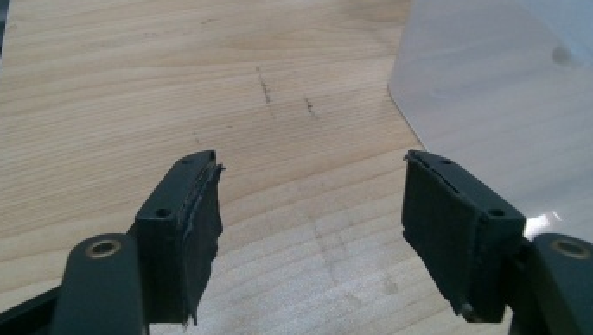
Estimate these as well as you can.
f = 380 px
quick q: point (142, 225) under 10 cm from the cam?
Yes.
Work out how far point (272, 123) is from the camera's viewpoint. (in cm)
About 20.1 cm.
Point (567, 152) — depth (cm)?
About 12.4 cm.
What's the distance to point (512, 107) from the camera position (cm)?
About 13.8 cm.
Where along the depth axis is point (509, 149), counting from the camera (cm)?
About 14.6 cm.
Compare the depth of point (21, 142) and point (16, 296); which is closer to the camera?
Point (16, 296).
If you measured straight from point (509, 149) to point (567, 152) with a ruler, what would you get (cm)?
About 2.3 cm.
